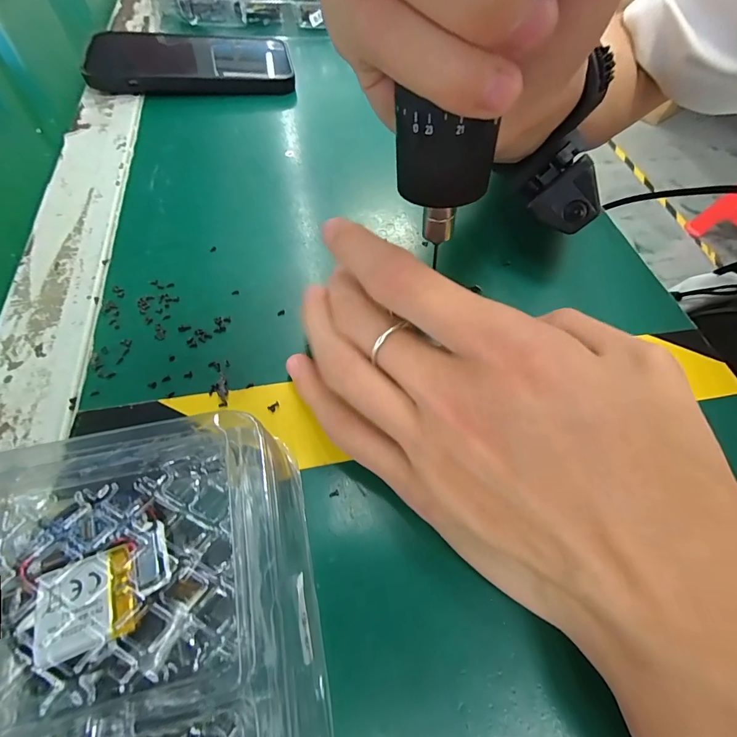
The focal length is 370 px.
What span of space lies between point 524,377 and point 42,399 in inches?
7.13

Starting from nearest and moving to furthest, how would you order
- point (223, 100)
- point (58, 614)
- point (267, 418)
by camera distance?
1. point (58, 614)
2. point (267, 418)
3. point (223, 100)

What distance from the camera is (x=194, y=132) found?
262 mm

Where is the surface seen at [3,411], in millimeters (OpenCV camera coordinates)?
(-144, 17, 148)

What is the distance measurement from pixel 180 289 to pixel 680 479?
20.7 cm

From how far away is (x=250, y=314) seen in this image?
182 millimetres

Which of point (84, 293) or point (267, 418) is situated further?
point (84, 293)

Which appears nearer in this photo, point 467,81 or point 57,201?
point 467,81

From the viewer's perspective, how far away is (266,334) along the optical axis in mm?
177

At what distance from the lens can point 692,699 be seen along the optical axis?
84mm

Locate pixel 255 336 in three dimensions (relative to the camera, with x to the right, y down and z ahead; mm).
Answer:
(-53, -15, 176)

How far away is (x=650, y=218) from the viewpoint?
4.730 ft

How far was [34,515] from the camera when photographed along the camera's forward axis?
0.10 m

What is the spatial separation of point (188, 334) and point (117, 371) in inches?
1.27

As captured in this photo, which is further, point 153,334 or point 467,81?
point 153,334

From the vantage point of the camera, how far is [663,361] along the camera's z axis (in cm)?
12.1

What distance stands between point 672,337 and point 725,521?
0.14 m

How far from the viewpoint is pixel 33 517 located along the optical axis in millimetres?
102

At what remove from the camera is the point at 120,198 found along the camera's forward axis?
0.22 metres

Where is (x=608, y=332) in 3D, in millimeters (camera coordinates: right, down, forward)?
(84, -13, 131)

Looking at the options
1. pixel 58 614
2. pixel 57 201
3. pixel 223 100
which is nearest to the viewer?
pixel 58 614

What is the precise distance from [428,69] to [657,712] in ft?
0.54

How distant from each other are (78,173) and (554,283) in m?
0.29
